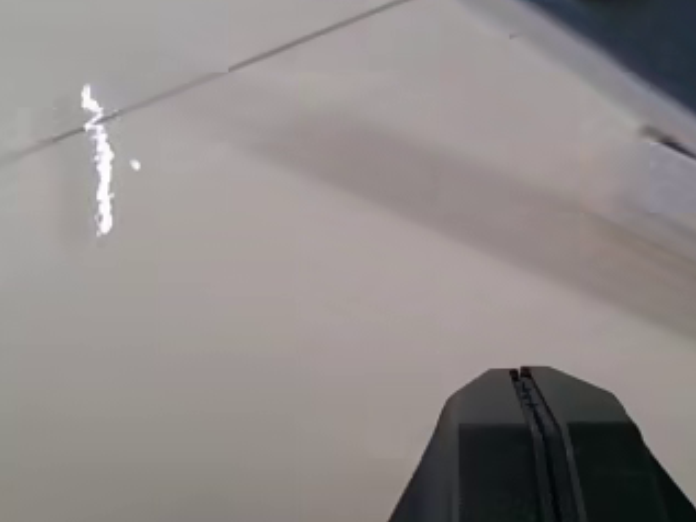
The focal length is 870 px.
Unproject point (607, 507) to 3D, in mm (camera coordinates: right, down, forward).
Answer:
(20, 19, 65)

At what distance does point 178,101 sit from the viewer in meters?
0.281

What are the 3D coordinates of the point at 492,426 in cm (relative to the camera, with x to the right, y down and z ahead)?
(1.3, 1.5, 7.5)

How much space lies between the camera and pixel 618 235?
23.8cm

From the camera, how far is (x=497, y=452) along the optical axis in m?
0.071

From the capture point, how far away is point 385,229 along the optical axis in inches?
9.23

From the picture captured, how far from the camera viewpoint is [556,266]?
0.226 meters

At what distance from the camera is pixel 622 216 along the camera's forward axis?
0.803 feet

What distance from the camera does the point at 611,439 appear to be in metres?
0.072

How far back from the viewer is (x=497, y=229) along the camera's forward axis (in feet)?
0.778

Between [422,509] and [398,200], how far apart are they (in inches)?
7.02

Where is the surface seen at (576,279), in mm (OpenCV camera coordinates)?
(59, 5, 221)

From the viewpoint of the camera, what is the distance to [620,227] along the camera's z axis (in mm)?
241
